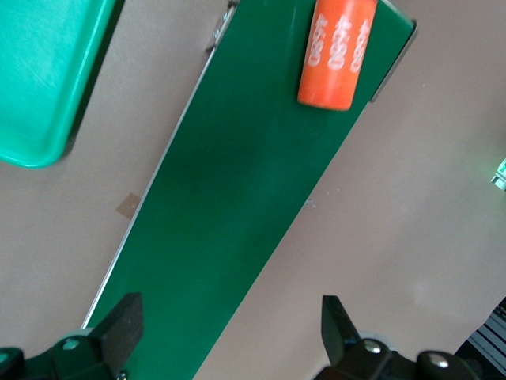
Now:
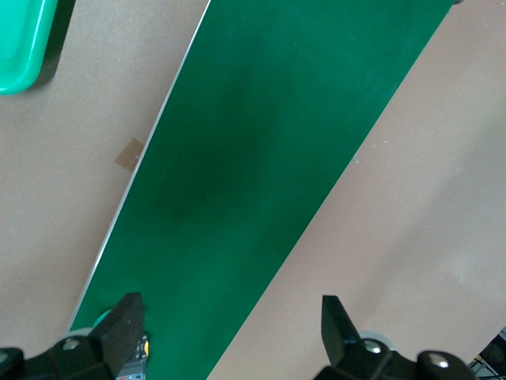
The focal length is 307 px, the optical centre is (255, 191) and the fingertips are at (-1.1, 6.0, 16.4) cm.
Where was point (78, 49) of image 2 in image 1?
[91, 131]
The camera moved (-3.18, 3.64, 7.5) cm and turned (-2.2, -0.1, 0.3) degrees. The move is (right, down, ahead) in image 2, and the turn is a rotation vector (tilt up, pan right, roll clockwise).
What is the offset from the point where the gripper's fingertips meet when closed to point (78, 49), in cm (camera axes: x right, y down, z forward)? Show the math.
Match in image 1: (91, 131)
Lens distortion: small
Corrected for the turn = (91, 131) rotated by (2.2, 0.1, -0.3) degrees = (90, 120)
Parallax in y = 120 - 49 = 71 px
Pixels from centre = 120 - 191 = -71 px
Depth = (focal length * move down - pixels from centre * move ahead) / parallax = (307 * 3.64 - (-71) * 7.5) / 71 = (1117.48 - (-532.5)) / 71 = 1649.98 / 71 = 23.2 cm
Right of the camera ~ -13.5 cm
Down from the camera ~ -10.9 cm
From the fingertips = (right, down, depth) - fingertips = (-13.5, -10.9, 23.2) - (-1.1, 6.0, 16.4) = (-12.4, -16.9, 6.8) cm
Is that point where the fingertips would close? no
